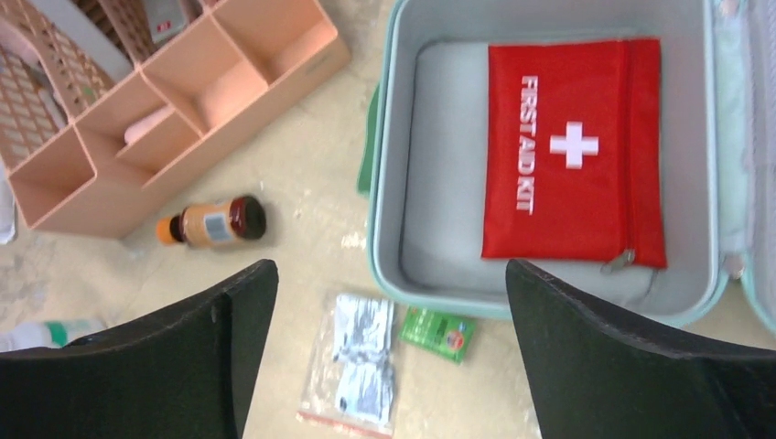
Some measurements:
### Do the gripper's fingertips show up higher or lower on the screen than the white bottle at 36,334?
Higher.

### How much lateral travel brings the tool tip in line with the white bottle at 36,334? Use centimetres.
32.4 cm left.

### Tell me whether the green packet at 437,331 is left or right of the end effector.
Right.

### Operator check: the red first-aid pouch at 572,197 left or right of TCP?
Right.

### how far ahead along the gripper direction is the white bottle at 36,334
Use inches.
Approximately 2.5 in.

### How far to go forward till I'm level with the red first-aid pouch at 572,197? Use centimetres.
Approximately 12.8 cm.

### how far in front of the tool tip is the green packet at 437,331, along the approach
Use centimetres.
Approximately 5.5 cm.

